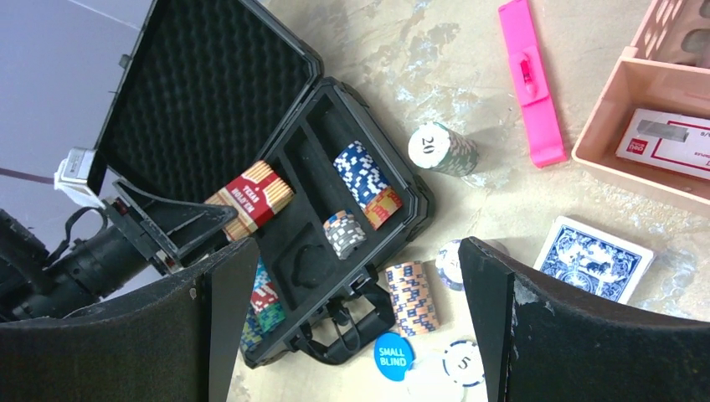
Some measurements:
1. From the camera, how far is the case located at (228, 100)? Round it.
Somewhere near 48 centimeters.
2. quick check: the case located at (228, 100) left or right of the tool tip
Pretty sure it's left.
